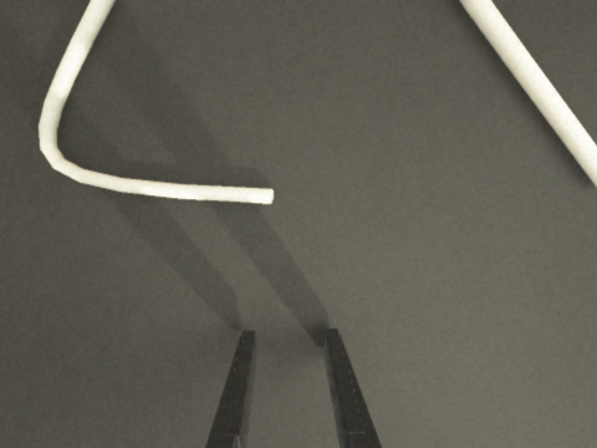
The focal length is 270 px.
From the fingertips, the distance to pixel 319,243 comes to 1.8 inches.
Measured along the approach axis, the fingertips are short of pixel 18,137 by 1.2 inches.
Pixel 234,210 is located 2.4 inches from the end effector's fingertips.
Pointing the fingers straight at pixel 18,137 calls for a shift of 4.6 inches left and 3.3 inches up.
